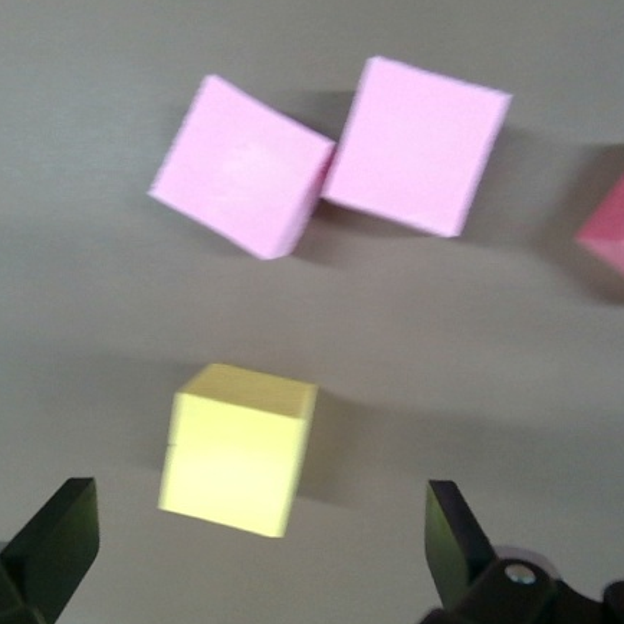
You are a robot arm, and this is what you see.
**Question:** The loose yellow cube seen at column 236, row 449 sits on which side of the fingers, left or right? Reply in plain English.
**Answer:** With the gripper as reference, the loose yellow cube seen at column 236, row 449 sits to the left.

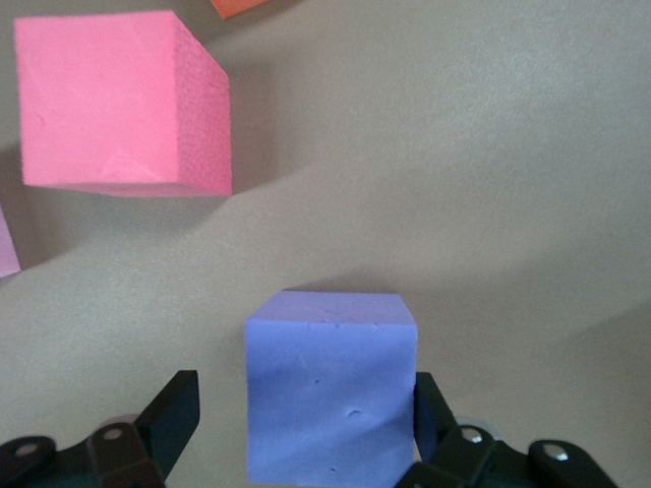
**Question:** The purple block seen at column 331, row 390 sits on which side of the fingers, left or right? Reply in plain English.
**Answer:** With the gripper as reference, the purple block seen at column 331, row 390 sits to the right.

